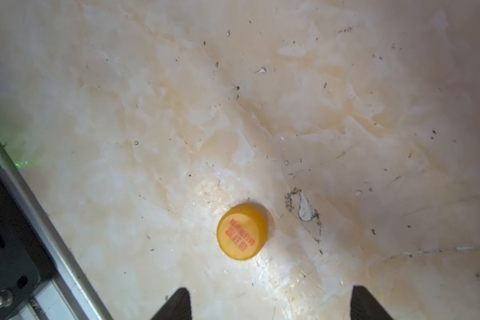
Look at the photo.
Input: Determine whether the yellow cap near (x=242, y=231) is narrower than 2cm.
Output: no
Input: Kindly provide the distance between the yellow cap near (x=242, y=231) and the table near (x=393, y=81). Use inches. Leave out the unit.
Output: 4.6
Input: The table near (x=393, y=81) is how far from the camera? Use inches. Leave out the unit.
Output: 5.5
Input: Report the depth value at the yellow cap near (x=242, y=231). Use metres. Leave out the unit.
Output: 0.144
